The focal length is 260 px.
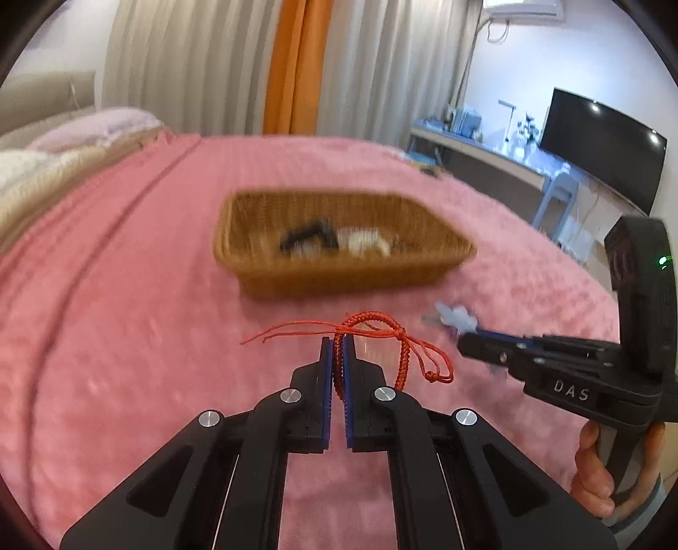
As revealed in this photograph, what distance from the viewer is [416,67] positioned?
1.635 metres

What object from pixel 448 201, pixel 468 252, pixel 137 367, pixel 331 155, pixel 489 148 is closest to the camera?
pixel 137 367

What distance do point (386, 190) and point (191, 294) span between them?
1.701ft

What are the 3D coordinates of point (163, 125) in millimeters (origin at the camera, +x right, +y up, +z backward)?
(-898, 793, -933)

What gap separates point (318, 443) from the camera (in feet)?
0.212

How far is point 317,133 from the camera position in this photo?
185.2 centimetres

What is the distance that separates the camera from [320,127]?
1.821 metres

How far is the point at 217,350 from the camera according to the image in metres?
0.193

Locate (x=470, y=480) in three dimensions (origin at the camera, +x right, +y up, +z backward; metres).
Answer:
(0.033, -0.050, -0.044)

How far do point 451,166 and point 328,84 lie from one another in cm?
132.2

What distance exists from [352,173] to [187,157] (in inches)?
23.10

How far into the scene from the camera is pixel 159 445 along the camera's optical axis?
0.118m

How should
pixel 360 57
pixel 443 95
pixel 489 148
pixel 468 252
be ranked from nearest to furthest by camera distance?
1. pixel 468 252
2. pixel 489 148
3. pixel 360 57
4. pixel 443 95

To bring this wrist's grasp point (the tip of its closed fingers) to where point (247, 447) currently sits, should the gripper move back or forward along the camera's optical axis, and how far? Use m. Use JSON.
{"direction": "back", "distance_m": 0.077}

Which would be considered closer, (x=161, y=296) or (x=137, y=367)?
(x=137, y=367)

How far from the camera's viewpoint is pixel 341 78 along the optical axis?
1.587 m

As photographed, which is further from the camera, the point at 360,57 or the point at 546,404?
the point at 360,57

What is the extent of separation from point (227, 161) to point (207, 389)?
2.421ft

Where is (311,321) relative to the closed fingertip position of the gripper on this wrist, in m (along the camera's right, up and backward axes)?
(-0.025, -0.004, -0.107)

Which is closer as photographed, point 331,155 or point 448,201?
point 448,201

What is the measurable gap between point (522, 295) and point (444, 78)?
97.51 inches

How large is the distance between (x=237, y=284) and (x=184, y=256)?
0.313 ft

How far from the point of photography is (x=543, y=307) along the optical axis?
0.311 meters

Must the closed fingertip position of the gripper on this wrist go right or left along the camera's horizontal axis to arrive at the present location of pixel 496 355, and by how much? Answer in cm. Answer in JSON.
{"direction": "right", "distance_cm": 10.2}

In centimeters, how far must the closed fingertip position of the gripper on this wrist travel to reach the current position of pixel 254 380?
9.0

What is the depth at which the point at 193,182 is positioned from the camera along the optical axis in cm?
51.0

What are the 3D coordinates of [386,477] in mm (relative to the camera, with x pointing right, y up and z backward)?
(31, -128, -132)
